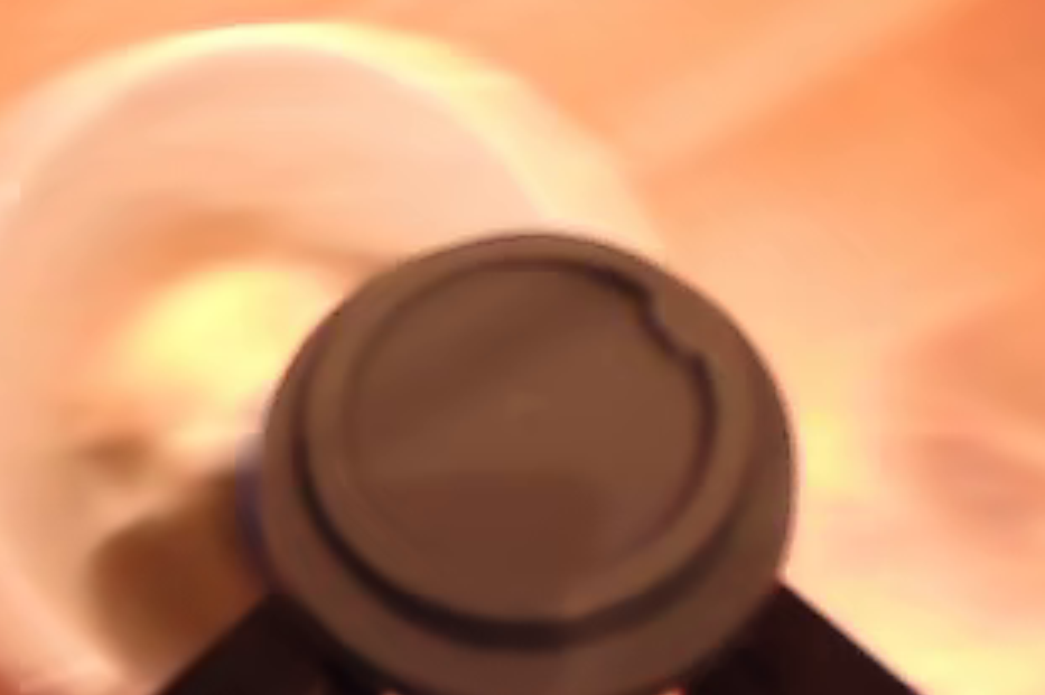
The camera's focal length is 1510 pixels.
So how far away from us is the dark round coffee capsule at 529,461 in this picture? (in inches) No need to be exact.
3 inches
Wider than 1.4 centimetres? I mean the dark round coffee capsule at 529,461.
yes
